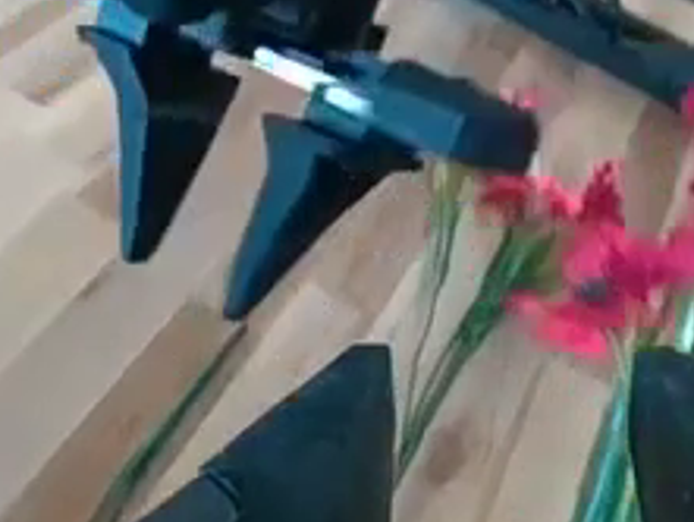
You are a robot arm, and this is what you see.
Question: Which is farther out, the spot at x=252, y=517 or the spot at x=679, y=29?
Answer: spot at x=679, y=29

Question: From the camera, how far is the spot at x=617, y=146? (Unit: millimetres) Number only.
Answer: 731

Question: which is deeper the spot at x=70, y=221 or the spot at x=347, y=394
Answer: spot at x=70, y=221

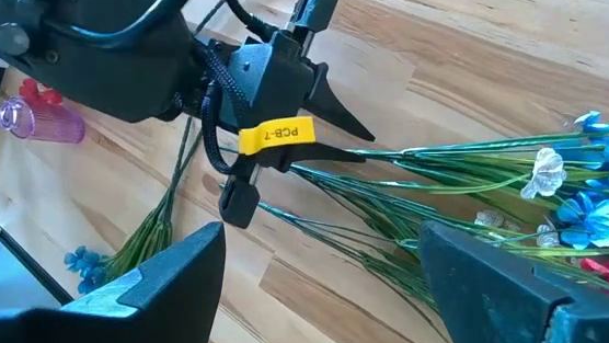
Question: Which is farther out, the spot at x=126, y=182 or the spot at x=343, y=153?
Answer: spot at x=126, y=182

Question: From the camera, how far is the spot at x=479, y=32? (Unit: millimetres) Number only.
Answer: 295

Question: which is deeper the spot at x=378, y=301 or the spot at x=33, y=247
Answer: spot at x=33, y=247

